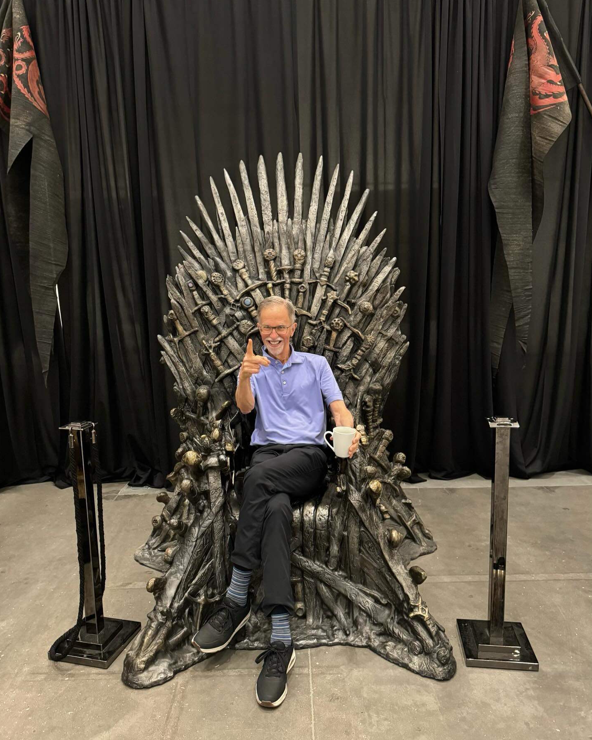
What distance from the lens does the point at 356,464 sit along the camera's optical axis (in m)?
2.33

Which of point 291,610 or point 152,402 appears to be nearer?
point 291,610

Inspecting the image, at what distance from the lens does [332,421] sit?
2607 millimetres

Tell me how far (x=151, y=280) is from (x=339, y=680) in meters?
2.61

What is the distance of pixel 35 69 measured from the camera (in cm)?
342

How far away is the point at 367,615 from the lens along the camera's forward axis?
2174mm

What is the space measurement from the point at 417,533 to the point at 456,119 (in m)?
2.56

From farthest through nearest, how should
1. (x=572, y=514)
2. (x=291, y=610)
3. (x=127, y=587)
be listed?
(x=572, y=514)
(x=127, y=587)
(x=291, y=610)

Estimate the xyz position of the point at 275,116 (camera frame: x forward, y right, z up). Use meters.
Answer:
(3.50, -0.13, 1.63)

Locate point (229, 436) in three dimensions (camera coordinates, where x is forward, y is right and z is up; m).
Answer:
(2.47, -0.30, -0.31)

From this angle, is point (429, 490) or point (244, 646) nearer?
point (244, 646)

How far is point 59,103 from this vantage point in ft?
11.6

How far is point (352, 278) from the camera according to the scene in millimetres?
2791

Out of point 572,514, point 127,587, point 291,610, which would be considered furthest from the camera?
point 572,514

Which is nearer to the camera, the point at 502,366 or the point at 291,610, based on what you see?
the point at 291,610

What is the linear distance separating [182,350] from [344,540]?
1233 mm

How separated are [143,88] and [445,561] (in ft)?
10.8

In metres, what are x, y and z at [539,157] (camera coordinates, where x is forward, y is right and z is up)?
(3.29, 1.47, 1.29)

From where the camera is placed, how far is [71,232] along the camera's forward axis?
3.59m

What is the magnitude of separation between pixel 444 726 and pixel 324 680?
1.41 ft

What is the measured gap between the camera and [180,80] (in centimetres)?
343

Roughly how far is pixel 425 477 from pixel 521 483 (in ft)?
2.17

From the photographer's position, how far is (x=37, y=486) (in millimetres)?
3887
